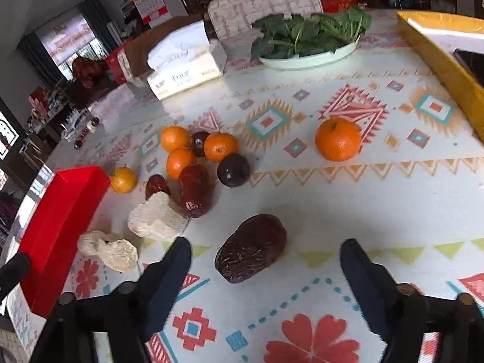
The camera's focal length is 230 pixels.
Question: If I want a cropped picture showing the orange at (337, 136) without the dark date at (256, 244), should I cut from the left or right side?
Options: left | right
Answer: left

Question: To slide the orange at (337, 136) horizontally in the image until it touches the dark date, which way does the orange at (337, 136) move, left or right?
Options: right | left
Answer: left

